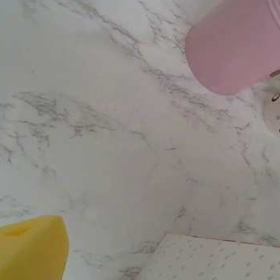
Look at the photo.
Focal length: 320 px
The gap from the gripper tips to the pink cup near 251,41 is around 10.4 in.
